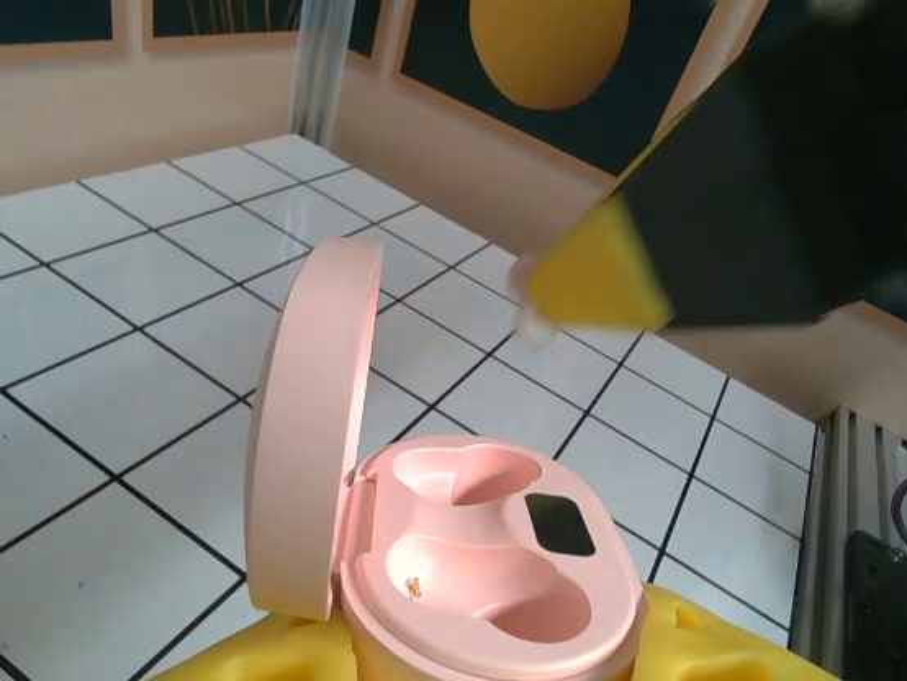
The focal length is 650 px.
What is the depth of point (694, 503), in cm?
51.3
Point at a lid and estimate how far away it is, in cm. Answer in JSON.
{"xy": [305, 426], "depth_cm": 7.4}
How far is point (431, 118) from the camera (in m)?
0.779
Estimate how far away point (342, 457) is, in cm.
7.4
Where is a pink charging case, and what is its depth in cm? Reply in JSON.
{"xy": [477, 563], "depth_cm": 8.4}
